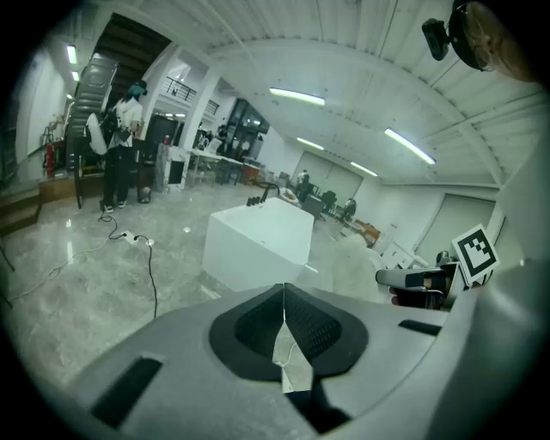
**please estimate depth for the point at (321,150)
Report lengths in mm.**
5218 millimetres

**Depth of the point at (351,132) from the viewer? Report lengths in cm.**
305.7 centimetres

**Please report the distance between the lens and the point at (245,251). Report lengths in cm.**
84.6 centimetres

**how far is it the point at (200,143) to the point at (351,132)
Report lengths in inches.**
162.5 inches

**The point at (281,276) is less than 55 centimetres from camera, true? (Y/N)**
N

